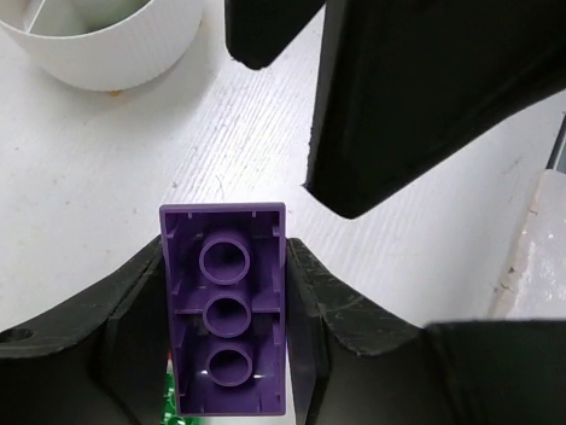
how much deeper in the frame is point (507, 243) than point (254, 234)
Answer in inches. Just the number.
8.5
Tell me the distance between the camera and point (310, 221). Answer in inches. Just the number.
13.6
Of point (460, 255) and point (381, 74), which lies nearer to the camera?
point (381, 74)
Looking at this photo, what's the depth of point (42, 258)? Answer in inches. Just the number.
13.2
Checking: how far is point (9, 120) from my camera right now? Answer in inches. Just the number.
14.2
